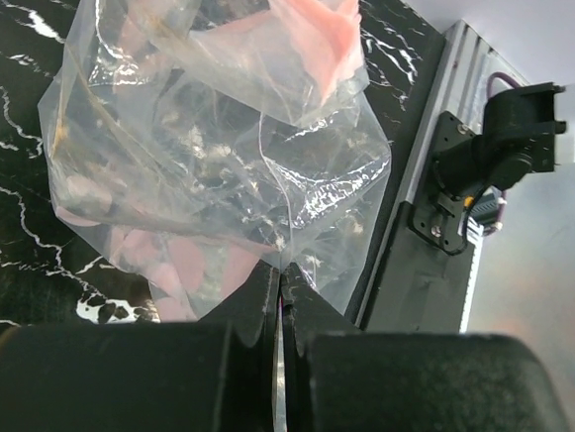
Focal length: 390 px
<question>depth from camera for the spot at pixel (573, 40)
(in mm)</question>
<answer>601mm.</answer>
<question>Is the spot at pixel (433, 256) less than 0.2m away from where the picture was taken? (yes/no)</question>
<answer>No.</answer>
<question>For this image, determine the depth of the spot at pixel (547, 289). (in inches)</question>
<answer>21.3in.</answer>
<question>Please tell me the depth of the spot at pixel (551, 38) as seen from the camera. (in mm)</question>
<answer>610mm.</answer>
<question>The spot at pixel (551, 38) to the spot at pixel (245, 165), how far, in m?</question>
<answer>0.688m.</answer>
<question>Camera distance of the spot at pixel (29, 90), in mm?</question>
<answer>311mm.</answer>
